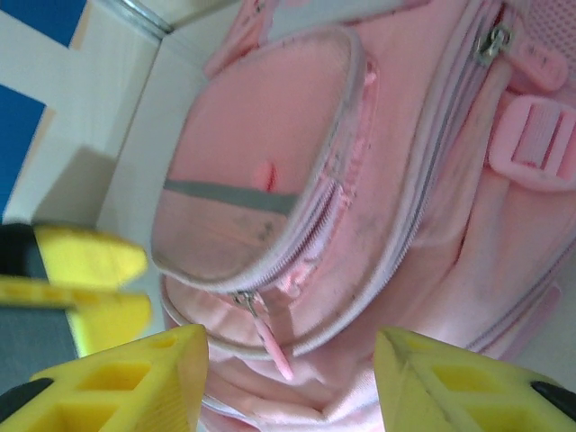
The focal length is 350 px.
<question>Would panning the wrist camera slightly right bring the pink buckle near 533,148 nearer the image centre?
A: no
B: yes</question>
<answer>B: yes</answer>
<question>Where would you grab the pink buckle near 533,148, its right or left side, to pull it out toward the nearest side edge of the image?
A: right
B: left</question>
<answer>A: right</answer>
